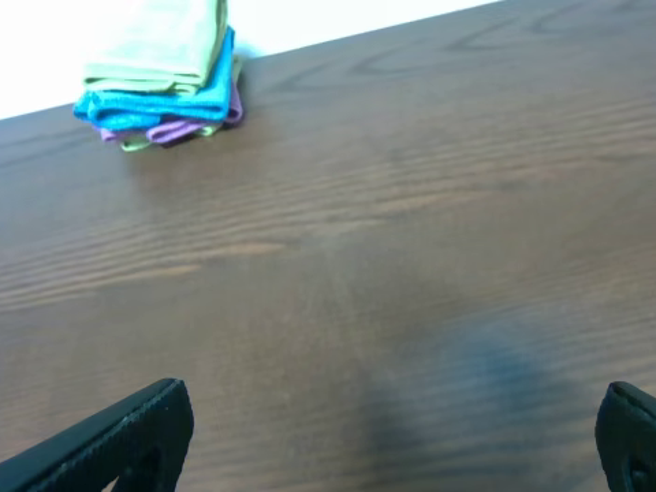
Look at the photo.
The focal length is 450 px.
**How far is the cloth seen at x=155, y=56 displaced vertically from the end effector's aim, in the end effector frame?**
up 0.053m

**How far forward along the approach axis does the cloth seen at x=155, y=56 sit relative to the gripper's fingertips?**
0.341m

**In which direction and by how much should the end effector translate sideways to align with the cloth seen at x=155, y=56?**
left 0.203m

